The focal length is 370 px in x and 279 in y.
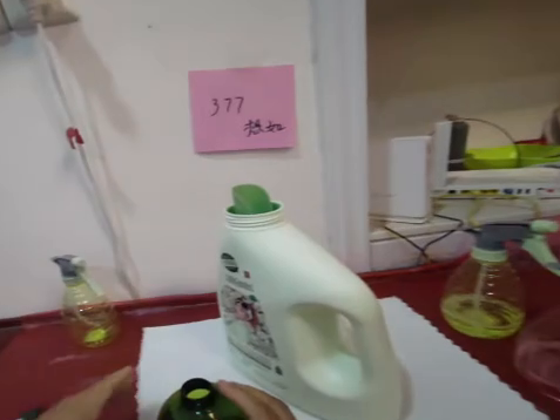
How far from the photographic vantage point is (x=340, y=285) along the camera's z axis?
32.4cm

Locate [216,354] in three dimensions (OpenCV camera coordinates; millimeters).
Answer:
(-80, 242, 457)

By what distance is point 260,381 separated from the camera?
402 mm

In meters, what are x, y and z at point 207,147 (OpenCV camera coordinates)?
(-0.103, -0.115, 0.511)

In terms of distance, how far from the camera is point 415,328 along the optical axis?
52.7cm

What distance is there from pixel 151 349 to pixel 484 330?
0.419 meters

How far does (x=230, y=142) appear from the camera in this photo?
1.702 ft

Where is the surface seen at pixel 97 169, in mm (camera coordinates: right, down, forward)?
(-255, -78, 477)

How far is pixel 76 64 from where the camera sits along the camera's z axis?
419mm

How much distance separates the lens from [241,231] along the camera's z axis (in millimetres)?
342

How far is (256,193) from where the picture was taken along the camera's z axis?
35.4 centimetres

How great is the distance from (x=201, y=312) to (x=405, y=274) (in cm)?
33.1

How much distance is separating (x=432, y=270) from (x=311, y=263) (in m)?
0.399

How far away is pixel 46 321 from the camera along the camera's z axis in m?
0.513

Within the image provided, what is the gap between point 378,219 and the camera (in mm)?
704

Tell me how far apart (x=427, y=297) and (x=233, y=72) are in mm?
516

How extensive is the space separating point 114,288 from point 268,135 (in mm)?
396
